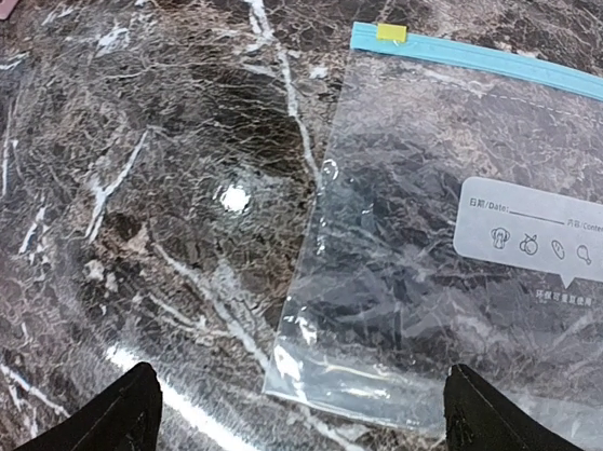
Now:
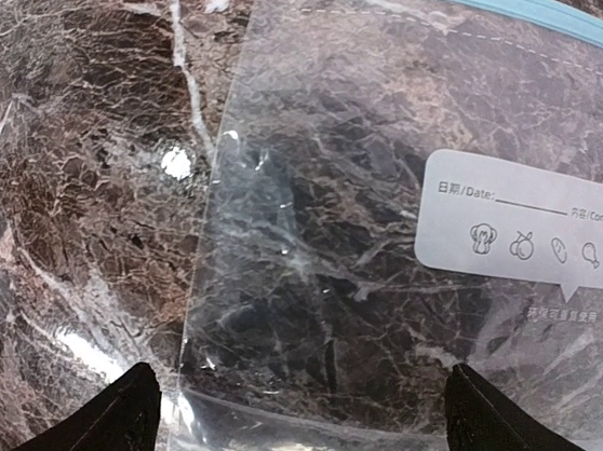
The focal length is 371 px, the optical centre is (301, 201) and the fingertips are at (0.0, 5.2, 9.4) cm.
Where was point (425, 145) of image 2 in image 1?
[464, 176]
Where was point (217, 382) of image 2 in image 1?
[314, 342]
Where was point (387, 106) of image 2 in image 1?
[439, 149]
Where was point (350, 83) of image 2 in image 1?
[414, 134]
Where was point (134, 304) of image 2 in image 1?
[254, 285]
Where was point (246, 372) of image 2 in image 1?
[337, 334]
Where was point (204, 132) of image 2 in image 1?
[313, 164]
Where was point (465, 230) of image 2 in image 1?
[487, 232]
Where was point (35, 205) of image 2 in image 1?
[171, 211]
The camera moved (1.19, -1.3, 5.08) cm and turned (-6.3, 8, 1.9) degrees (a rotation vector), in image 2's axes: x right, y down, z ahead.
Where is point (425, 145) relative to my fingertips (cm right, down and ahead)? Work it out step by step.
In image 1: (464, 176)
Lens distortion: too large to triangulate
Depth by eye ≈ 10.4 cm
Right of the camera ≈ 3.6 cm
Down from the camera ≈ -1.7 cm
Offset = (right, down, depth) - fingertips = (3.6, -1.7, 10.4) - (0.0, 5.2, 9.4) = (3.6, -6.9, 1.0) cm
Between the fingers? no
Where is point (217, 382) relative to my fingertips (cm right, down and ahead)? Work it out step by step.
In image 1: (314, 342)
Lens distortion: too large to triangulate
Depth by eye ≈ 10.3 cm
Right of the camera ≈ -2.6 cm
Down from the camera ≈ 5.6 cm
Offset = (right, down, depth) - fingertips = (-2.6, 5.6, 10.3) - (0.0, 5.2, 9.4) = (-2.6, 0.4, 0.9) cm
Between the fingers? maybe
